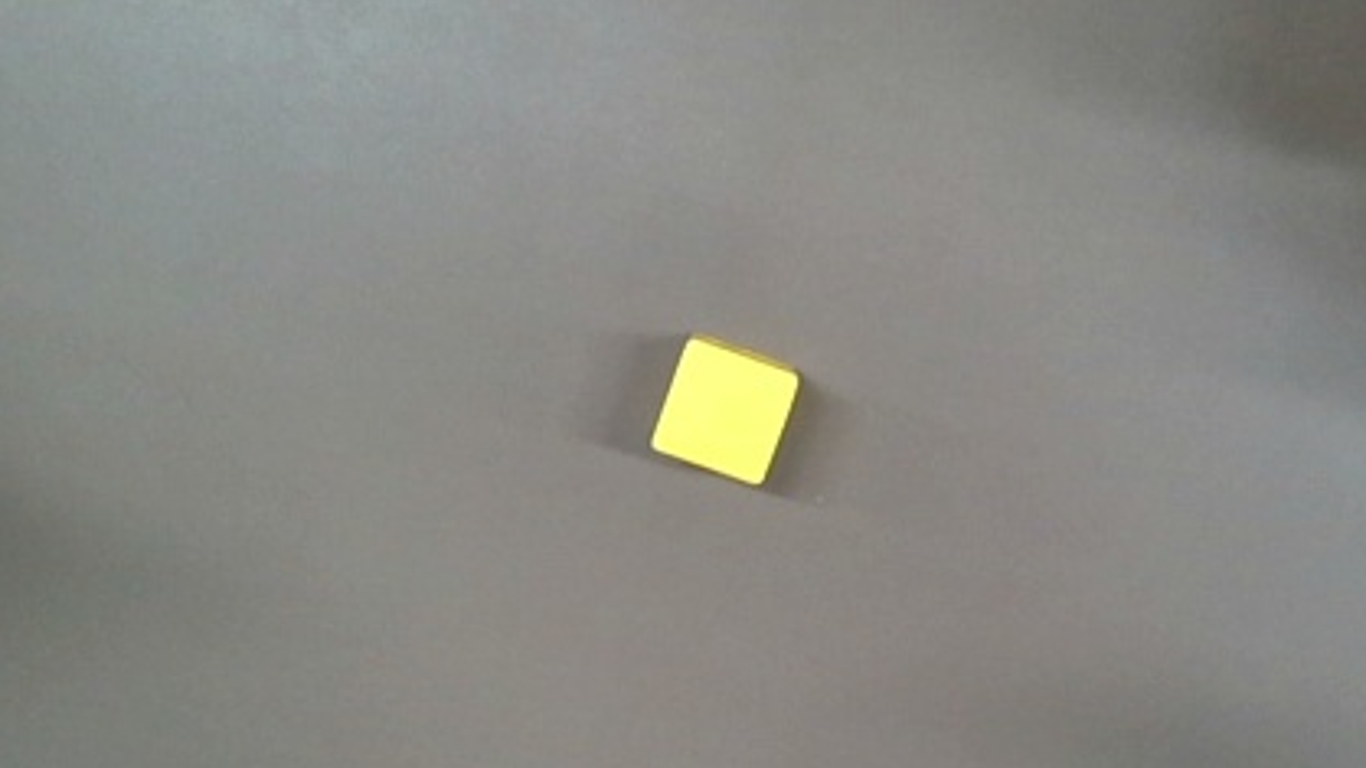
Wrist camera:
Q: In the real world, how wide is the yellow block at pixel [727, 403]? (Unit: mm)
A: Approximately 49mm
Q: How much distance separates the camera from the yellow block at pixel [727, 403]? (Unit: mm)
A: Approximately 524mm
